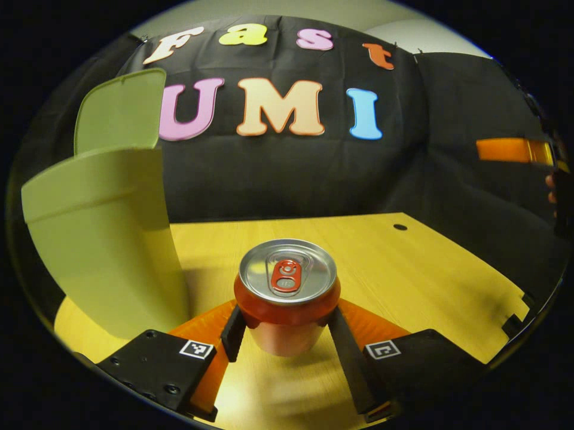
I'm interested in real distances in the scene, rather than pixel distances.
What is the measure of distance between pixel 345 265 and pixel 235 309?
321 millimetres

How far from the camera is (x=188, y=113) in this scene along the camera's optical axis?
53.3 cm

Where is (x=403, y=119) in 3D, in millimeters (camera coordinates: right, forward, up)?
(502, 606, 474)

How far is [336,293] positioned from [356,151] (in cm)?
72.7

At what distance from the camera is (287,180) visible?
2.287ft

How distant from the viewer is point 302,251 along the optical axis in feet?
0.38

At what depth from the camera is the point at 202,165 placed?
2.030ft

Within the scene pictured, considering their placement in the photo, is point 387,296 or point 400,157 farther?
point 400,157

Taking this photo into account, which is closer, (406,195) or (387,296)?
(387,296)

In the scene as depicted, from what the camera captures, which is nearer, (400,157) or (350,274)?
(350,274)

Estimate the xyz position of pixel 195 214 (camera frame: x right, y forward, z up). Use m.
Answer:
(-0.362, 0.684, 0.005)

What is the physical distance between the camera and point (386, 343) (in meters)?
0.06

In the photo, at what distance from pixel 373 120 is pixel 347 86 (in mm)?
199

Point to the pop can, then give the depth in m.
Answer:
[286,295], 0.089 m

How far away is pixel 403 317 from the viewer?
8.74 inches

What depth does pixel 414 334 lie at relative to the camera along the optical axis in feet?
0.20

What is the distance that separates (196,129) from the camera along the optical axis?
0.56 meters

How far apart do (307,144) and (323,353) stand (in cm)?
69.6
